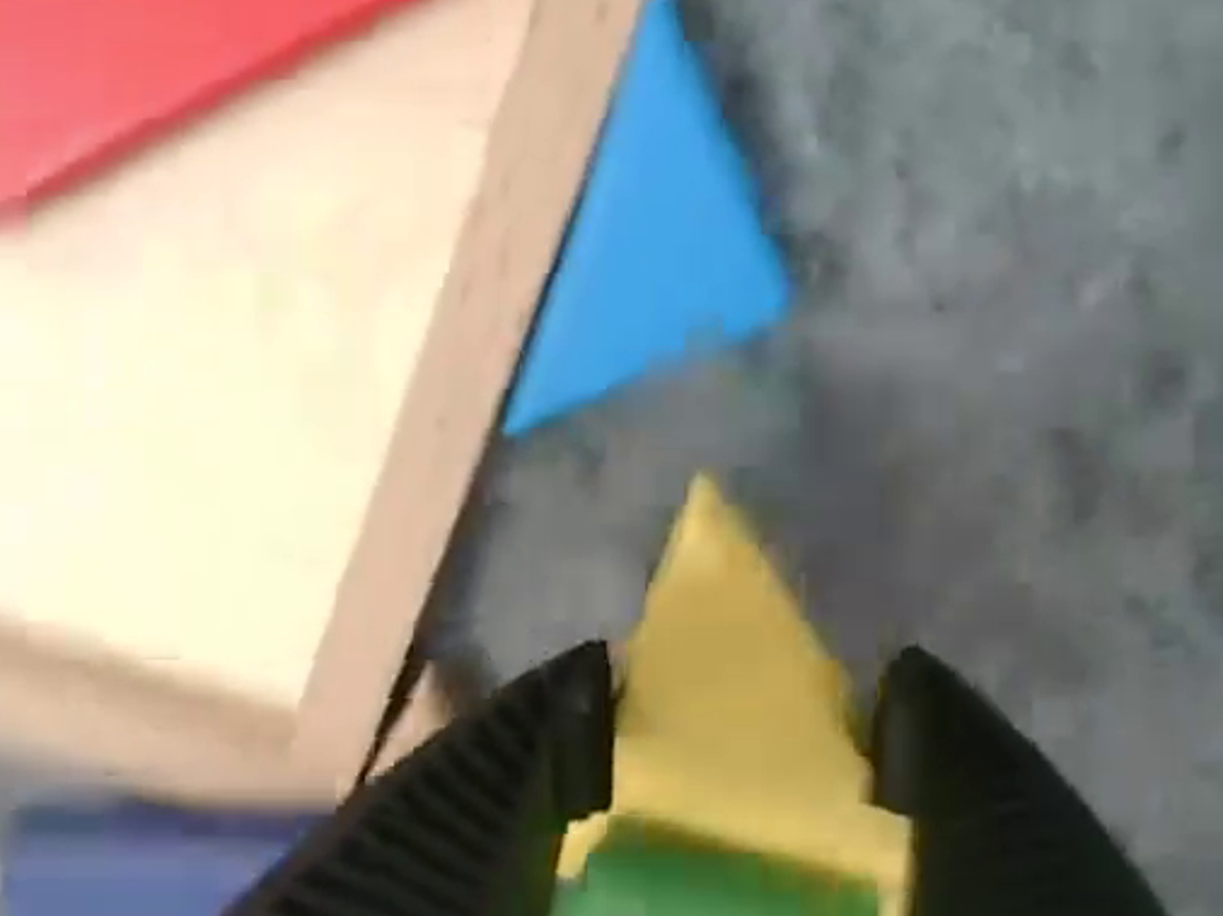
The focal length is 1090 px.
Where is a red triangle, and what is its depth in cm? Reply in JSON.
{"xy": [153, 22], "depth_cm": 10.1}
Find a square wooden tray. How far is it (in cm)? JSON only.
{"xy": [499, 358], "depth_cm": 11.6}
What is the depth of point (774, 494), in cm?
13.2
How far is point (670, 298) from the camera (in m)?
0.11
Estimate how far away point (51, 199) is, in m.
0.11
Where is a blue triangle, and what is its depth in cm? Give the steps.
Pixel: (648, 288)
Edges: (577, 206), (787, 278)
Apparent size = sqrt((787 - 577)^2 + (278 - 206)^2) = 222 px
True size ≈ 2.3 cm
Distance from the camera = focal length * true size / apparent size = 1090 * 2.3 / 222 = 11.3 cm
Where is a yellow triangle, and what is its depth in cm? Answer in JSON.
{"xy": [733, 699], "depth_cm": 13.1}
